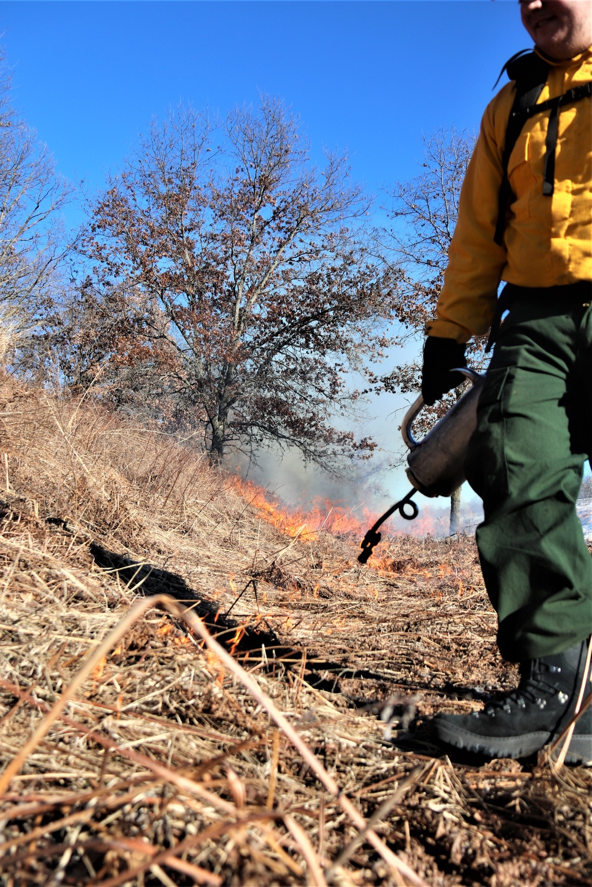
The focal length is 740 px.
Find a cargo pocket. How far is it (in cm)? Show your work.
Pixel: (490, 443)
Opposite edges: (486, 510), (494, 368)
Span in pixels = √((494 - 486)² + (510 - 368)²) = 142 px
Physical span ≈ 26.1 cm
Depth = focal length · physical span / span in pixels = 740 · 26.1 / 142 = 136.0 cm
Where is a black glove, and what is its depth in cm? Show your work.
Pixel: (440, 367)
Opposite edges: (430, 405), (447, 339)
Span in pixels = √((447 - 430)² + (405 - 339)²) = 68 px
Physical span ≈ 15.0 cm
Depth = focal length · physical span / span in pixels = 740 · 15.0 / 68 = 163.2 cm
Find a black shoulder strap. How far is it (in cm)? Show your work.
Pixel: (518, 115)
Opposite edges: (495, 241), (531, 53)
Span in pixels = √((531 - 495)² + (241 - 53)²) = 191 px
Physical span ≈ 37.6 cm
Depth = focal length · physical span / span in pixels = 740 · 37.6 / 191 = 145.7 cm
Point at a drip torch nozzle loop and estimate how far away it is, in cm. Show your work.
Pixel: (373, 530)
Opposite edges: (357, 560), (416, 491)
Span in pixels = √((416 - 357)² + (560 - 491)²) = 91 px
Physical span ≈ 20.8 cm
Depth = focal length · physical span / span in pixels = 740 · 20.8 / 91 = 169.1 cm
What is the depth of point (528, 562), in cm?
127.8
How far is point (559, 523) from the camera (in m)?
1.286
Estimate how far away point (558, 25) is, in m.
1.357
